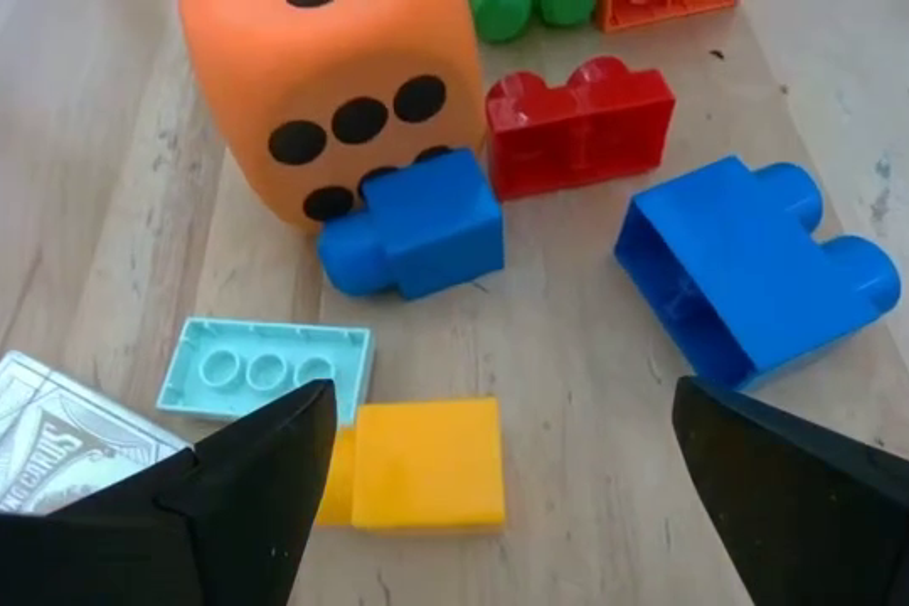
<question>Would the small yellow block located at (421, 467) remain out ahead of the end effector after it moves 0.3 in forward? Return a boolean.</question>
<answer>true</answer>
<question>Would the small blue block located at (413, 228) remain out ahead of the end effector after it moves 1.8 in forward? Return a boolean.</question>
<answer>true</answer>
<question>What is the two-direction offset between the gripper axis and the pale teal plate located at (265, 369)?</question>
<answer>left: 2.7 in, down: 1.0 in</answer>
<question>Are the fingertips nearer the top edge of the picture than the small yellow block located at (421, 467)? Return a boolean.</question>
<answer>true</answer>
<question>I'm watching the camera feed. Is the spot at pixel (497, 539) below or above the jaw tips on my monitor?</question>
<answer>below</answer>
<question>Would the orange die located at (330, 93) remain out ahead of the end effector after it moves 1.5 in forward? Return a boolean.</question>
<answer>true</answer>
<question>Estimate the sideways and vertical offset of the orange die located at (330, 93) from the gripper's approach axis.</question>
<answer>left: 1.7 in, up: 2.3 in</answer>
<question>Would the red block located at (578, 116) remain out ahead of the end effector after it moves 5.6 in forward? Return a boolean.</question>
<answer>false</answer>
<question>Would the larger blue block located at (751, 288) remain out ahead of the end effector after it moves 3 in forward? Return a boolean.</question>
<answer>false</answer>
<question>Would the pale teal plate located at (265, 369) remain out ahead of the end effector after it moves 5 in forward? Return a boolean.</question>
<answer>false</answer>
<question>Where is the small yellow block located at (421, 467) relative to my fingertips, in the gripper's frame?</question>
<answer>left: 0.7 in, down: 1.2 in, forward: 0.7 in</answer>
